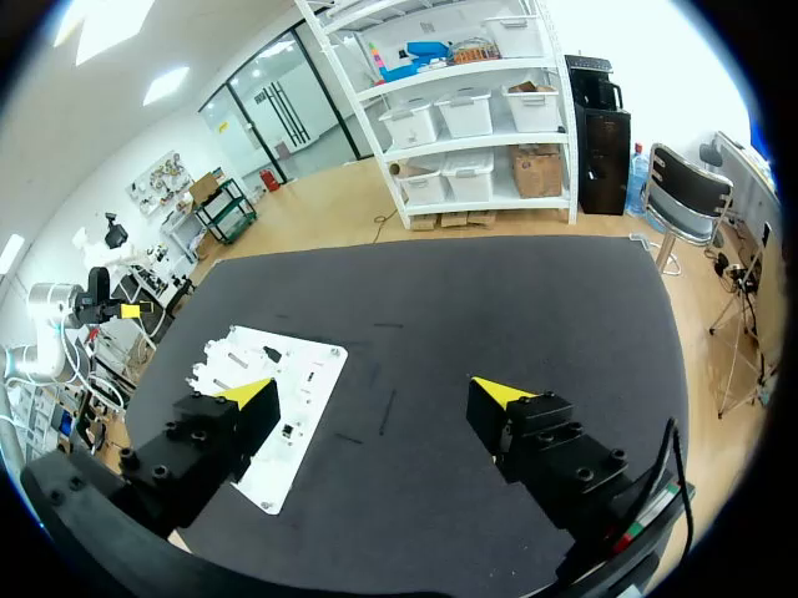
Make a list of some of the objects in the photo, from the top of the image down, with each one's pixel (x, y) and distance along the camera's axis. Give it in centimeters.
- white plastic bin: [465, 111], 100.8 cm
- white plastic bin: [533, 111], 85.8 cm
- white plastic bin: [410, 123], 114.7 cm
- cardboard box: [538, 168], 109.9 cm
- white plastic bin: [469, 173], 126.0 cm
- red fire extinguisher: [268, 178], 327.3 cm
- cardboard box: [207, 185], 258.4 cm
- white plastic bin: [430, 188], 143.4 cm
- cardboard box: [458, 218], 151.8 cm
- cardboard box: [488, 218], 140.5 cm
- cardboard box: [423, 222], 162.3 cm
- cardboard box: [207, 243], 307.5 cm
- white plastic board: [306, 374], 34.7 cm

